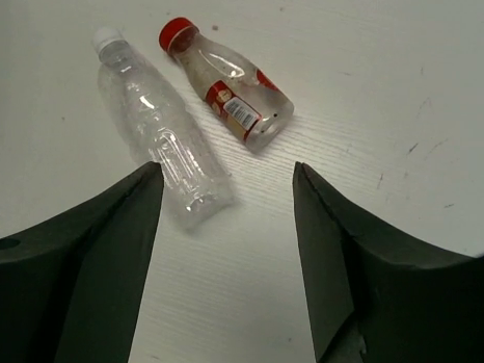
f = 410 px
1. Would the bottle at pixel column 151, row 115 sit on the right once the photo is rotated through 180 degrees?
yes
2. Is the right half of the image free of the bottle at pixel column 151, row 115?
yes
